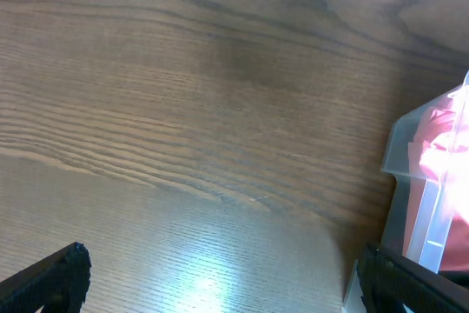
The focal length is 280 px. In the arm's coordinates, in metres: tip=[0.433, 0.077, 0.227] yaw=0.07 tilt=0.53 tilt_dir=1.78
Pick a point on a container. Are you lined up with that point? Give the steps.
Container: pixel (419, 218)
Where the gripper would land: (231, 199)
Offset right in the image ≈ 0.137 m
Offset up in the image ≈ -0.002 m
Image right, in the arm's axes = (cos(yaw), sin(yaw)) = (cos(0.07), sin(0.07)) = (0.998, 0.070)
Image up, in the arm's axes = (-sin(yaw), cos(yaw)) = (-0.070, 0.998)
Move = offset right × image right + offset up × image up = 0.137 × (0.998, 0.070) + (-0.002) × (-0.070, 0.998) = (0.137, 0.008) m
Target = tip + move = (0.433, 0.077) + (0.137, 0.008) = (0.570, 0.085) m
Distance to move = √(0.137² + 0.008²) = 0.137 m
Lined up (within 0.02 m)? 0.137 ≥ 0.02, so no
